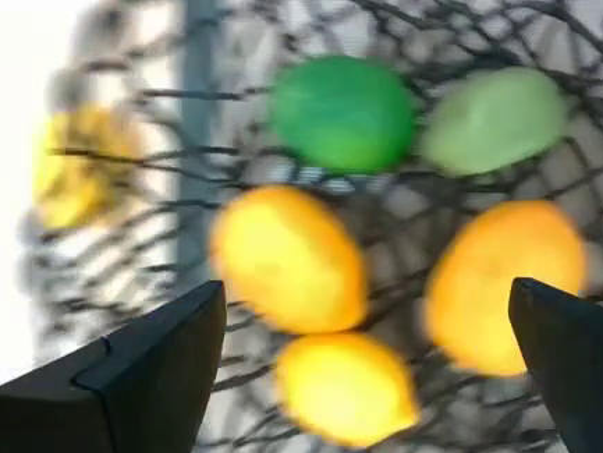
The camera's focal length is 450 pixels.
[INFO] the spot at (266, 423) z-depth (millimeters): 269
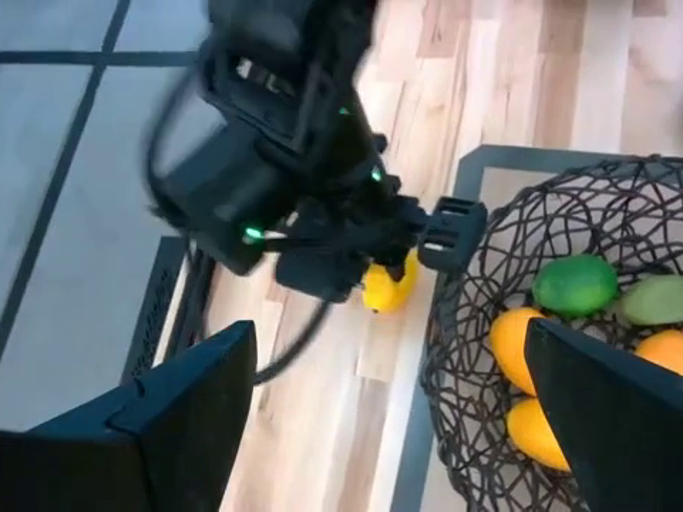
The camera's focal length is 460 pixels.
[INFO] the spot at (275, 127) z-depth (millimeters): 234
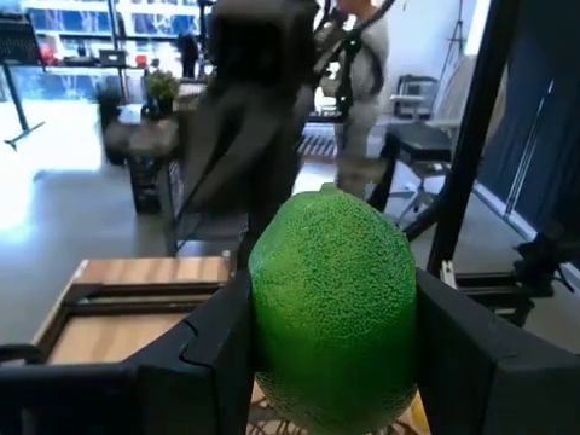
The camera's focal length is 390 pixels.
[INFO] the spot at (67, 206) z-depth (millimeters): 2994
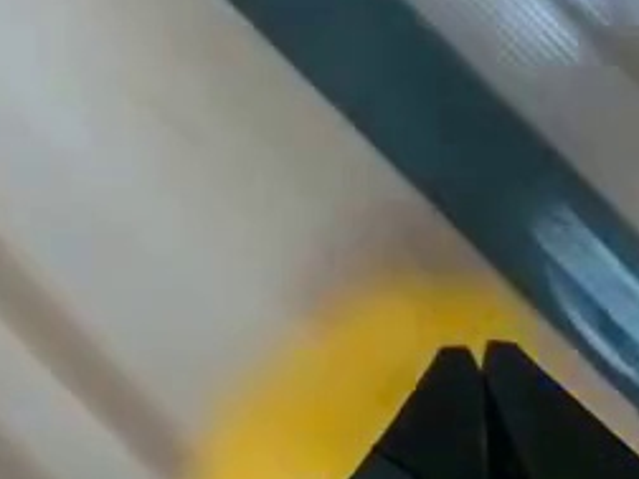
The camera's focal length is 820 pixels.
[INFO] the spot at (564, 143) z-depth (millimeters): 157
